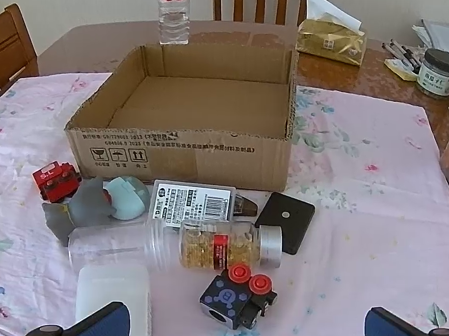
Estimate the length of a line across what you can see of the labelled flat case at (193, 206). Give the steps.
Physical span ≈ 8.7 cm
Edge pixels: (150, 203), (233, 209)
Span in pixels = sqrt((233 - 150)^2 + (209 - 203)^2) = 83 px
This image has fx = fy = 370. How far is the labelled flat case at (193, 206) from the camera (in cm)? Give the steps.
Depth = focal length * physical span / span in pixels = 370 * 8.7 / 83 = 38.8 cm
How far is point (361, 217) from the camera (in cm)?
39.4
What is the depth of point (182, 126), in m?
0.469
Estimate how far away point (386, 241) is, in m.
0.374
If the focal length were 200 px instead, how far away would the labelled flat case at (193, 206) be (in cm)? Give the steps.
Depth = focal length * physical span / span in pixels = 200 * 8.7 / 83 = 21.0 cm
